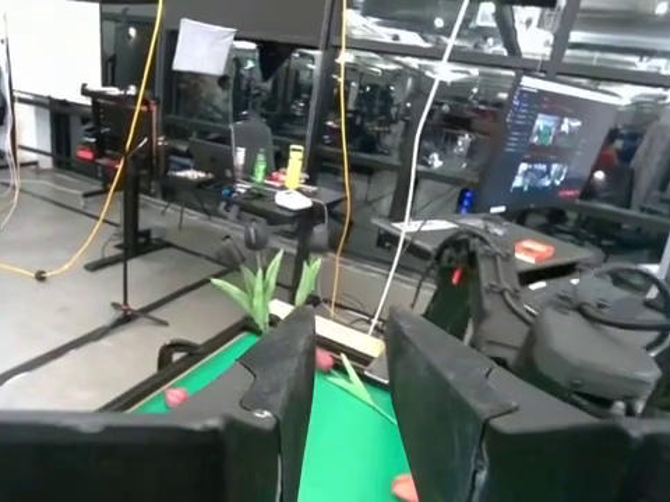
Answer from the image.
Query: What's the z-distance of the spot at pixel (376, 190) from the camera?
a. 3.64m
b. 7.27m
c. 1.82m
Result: a. 3.64m
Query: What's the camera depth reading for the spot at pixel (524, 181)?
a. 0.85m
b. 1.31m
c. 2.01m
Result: b. 1.31m
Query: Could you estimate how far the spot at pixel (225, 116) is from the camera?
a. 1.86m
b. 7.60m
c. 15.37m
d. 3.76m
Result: d. 3.76m
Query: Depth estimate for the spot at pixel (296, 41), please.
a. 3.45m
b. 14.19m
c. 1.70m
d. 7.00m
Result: a. 3.45m
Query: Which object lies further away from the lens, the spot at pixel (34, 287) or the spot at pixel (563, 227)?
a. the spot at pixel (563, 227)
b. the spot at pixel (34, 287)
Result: a. the spot at pixel (563, 227)
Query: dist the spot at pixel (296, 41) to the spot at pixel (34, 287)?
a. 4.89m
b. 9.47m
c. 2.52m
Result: c. 2.52m
